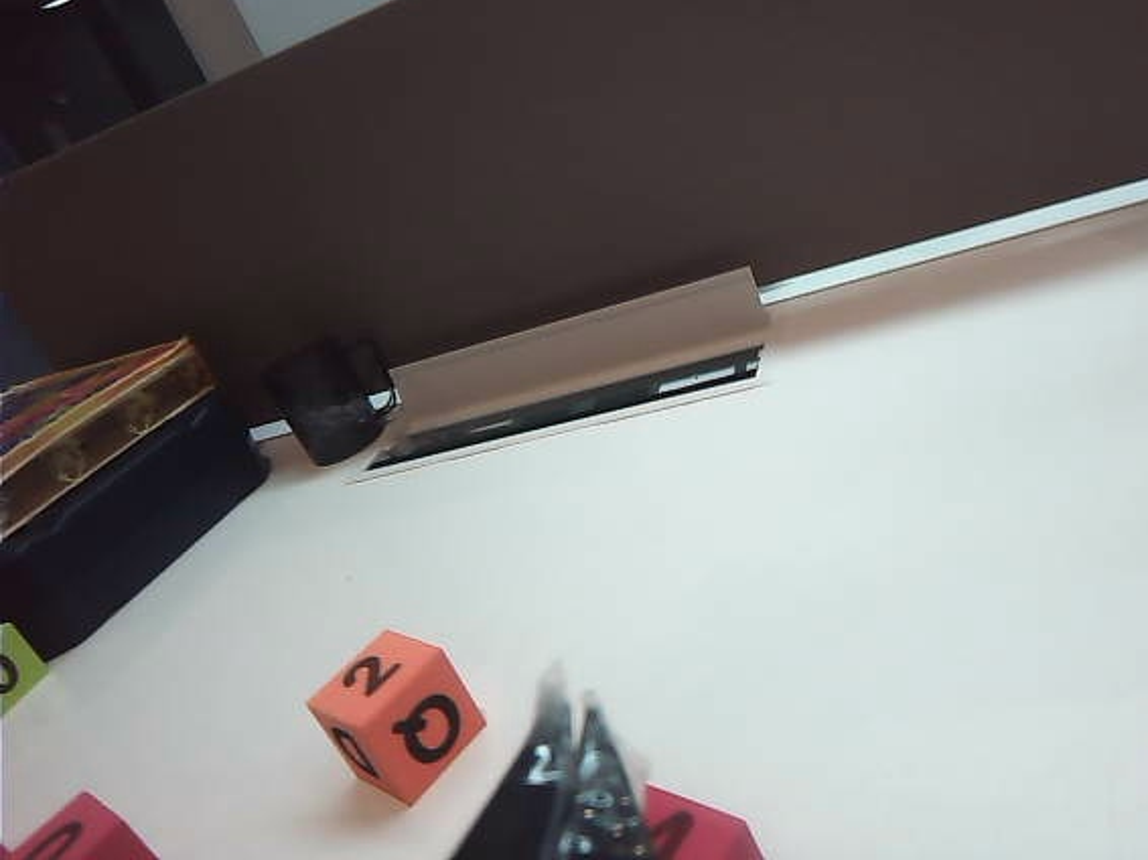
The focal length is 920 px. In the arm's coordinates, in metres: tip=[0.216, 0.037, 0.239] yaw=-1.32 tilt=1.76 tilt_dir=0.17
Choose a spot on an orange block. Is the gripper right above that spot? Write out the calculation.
Orange block: at (398, 714)
Where the gripper would land: below the image
Gap right in the image ≈ -0.190 m
Gap up in the image ≈ 0.269 m
Image right, in the arm's axes = (cos(yaw), sin(yaw)) = (cos(-1.32), sin(-1.32)) = (0.248, -0.969)
Image up, in the arm's axes = (-sin(yaw), cos(yaw)) = (0.969, 0.248)
Move = gap right × image right + gap up × image up = -0.190 × (0.248, -0.969) + 0.269 × (0.969, 0.248) = (0.214, 0.251) m
New position = tip + move = (0.216, 0.037) + (0.214, 0.251) = (0.430, 0.288) m
Length of the move = √(0.214² + 0.251²) = 0.330 m
Lined up (within 0.02 m)? 0.330 ≥ 0.02, so no
